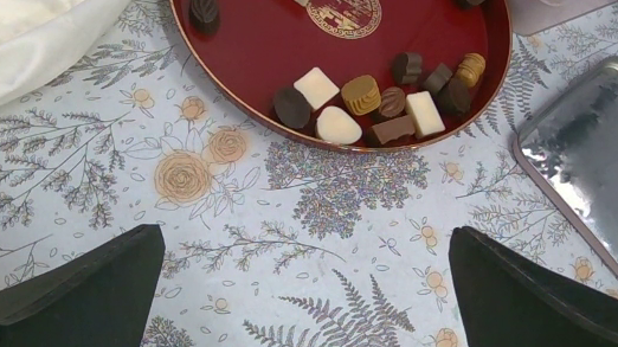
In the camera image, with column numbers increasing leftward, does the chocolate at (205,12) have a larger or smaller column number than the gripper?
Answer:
Larger
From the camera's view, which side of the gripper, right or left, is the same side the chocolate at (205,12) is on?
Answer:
Left
